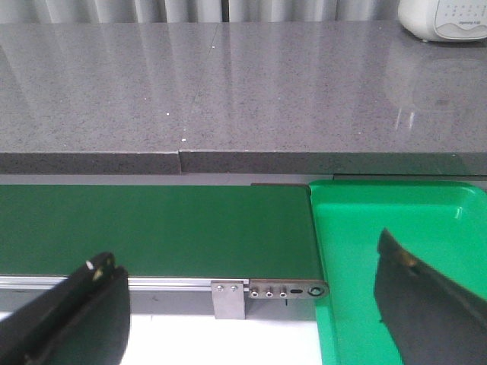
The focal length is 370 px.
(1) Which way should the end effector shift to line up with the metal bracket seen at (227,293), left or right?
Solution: Looks like left.
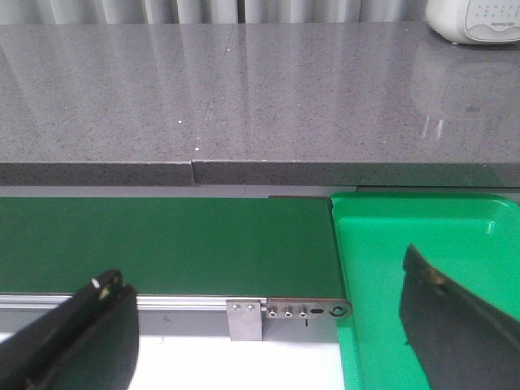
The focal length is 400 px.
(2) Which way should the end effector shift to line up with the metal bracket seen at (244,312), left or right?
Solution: Looks like left.
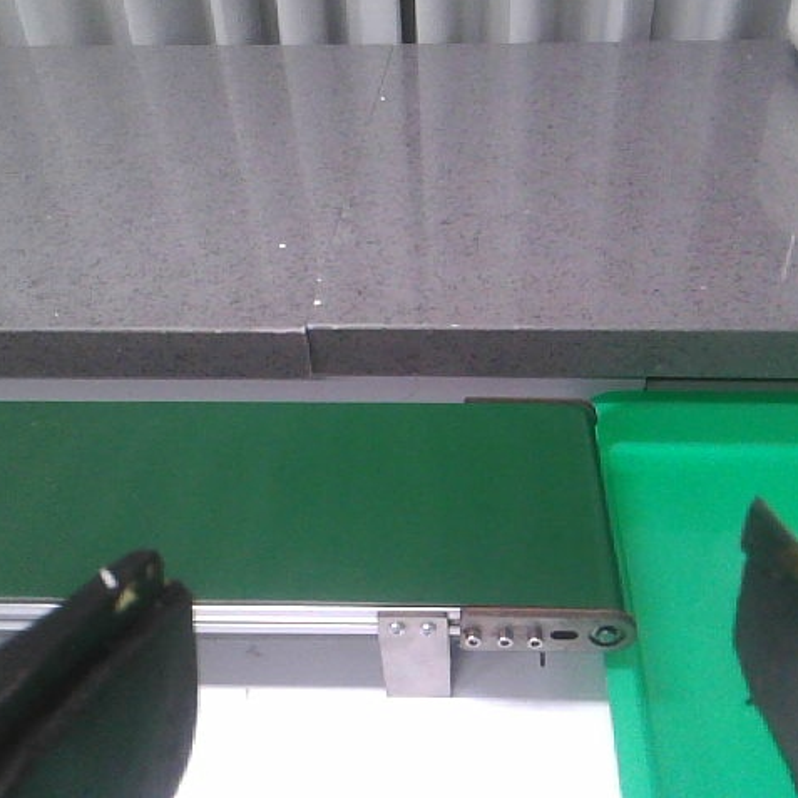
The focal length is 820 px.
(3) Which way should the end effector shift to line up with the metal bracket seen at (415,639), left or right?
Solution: Looks like left.
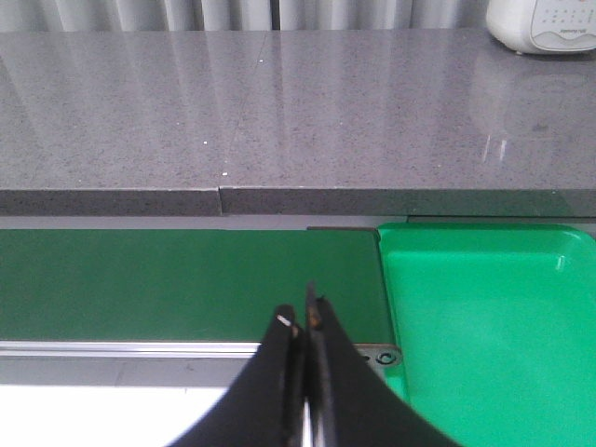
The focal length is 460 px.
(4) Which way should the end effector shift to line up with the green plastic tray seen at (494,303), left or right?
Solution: Looks like right.
